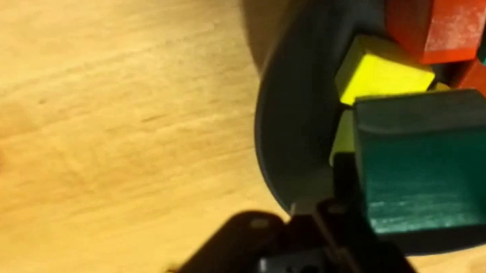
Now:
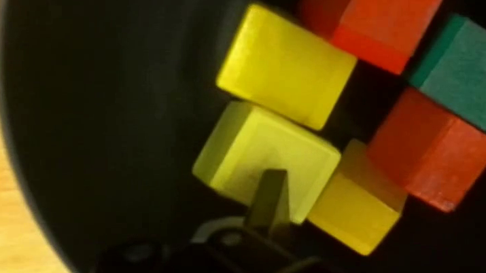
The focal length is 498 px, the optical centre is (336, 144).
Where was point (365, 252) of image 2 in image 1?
hidden
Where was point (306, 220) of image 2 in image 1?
hidden
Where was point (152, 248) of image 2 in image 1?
on the gripper
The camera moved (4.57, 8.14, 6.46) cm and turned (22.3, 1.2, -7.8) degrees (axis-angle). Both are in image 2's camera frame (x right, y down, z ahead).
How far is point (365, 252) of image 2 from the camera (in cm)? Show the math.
Match in image 1: hidden, so can't triangulate
Depth ~ 16.5 cm
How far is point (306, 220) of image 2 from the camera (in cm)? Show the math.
Match in image 1: hidden, so can't triangulate
Depth ~ 17.6 cm
